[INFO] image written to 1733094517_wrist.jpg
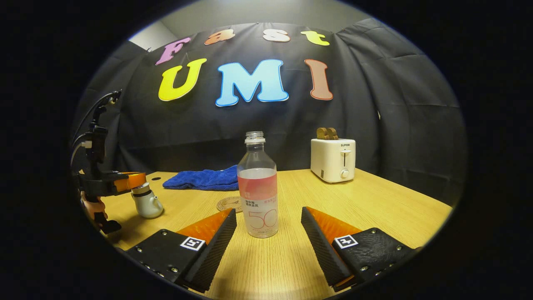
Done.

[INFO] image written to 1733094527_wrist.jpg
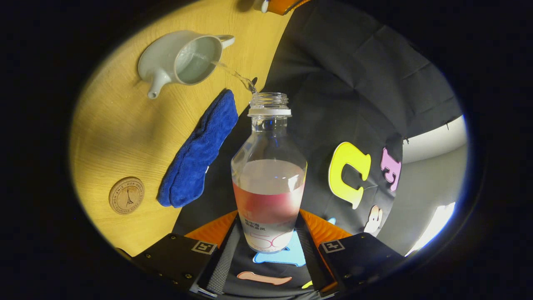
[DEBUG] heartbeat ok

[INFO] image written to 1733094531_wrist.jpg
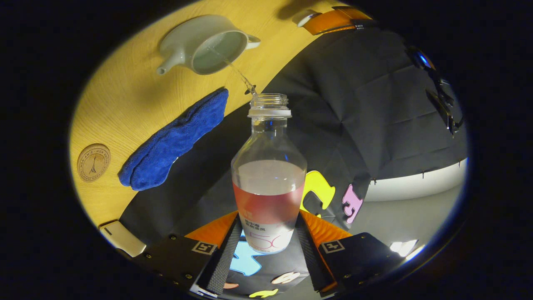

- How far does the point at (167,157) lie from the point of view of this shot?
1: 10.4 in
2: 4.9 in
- 1
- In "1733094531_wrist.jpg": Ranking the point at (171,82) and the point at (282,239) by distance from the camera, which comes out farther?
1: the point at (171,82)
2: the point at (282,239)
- 1
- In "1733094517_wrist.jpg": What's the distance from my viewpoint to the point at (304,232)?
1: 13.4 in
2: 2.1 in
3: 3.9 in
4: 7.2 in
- 4
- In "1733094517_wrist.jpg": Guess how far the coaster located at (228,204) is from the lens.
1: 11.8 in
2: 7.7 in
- 1
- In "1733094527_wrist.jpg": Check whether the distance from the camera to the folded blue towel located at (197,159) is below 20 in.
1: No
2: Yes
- 2
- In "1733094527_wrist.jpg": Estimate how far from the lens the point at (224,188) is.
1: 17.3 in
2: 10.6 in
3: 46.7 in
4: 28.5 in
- 1
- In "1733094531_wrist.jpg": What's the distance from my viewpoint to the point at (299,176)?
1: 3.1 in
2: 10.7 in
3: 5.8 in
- 1
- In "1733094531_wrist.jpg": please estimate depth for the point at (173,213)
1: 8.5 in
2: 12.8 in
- 2
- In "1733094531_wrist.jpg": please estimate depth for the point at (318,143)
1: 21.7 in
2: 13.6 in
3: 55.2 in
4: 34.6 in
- 1
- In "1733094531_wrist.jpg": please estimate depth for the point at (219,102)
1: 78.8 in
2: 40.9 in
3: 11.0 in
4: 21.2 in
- 3
